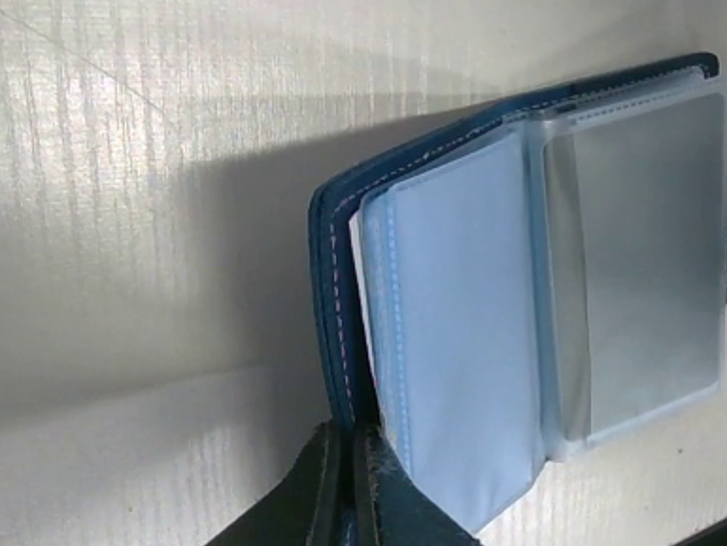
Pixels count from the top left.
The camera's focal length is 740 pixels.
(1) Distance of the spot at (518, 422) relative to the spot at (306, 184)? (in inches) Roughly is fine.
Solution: 3
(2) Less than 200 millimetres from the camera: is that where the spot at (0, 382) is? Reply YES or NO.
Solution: YES.
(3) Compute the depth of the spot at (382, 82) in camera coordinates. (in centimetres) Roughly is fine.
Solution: 16
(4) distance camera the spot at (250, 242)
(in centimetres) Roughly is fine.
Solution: 15
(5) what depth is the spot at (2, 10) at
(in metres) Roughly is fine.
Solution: 0.12
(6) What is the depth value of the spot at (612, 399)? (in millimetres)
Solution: 198
